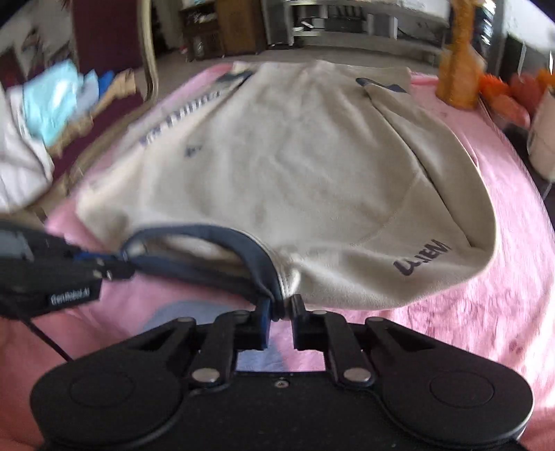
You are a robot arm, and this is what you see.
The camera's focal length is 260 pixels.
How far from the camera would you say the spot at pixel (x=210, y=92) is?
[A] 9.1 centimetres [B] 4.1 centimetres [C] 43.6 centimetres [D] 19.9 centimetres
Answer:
[C]
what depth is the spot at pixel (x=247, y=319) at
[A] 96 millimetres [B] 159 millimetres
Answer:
[A]
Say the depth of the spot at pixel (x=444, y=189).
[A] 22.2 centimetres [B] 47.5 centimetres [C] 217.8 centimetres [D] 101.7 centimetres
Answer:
[A]
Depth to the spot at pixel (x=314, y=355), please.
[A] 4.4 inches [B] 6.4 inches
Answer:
[B]
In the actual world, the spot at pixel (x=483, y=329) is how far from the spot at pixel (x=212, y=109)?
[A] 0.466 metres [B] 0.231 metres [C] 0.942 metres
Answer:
[A]
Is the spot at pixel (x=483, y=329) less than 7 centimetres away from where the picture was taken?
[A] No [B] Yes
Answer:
[A]
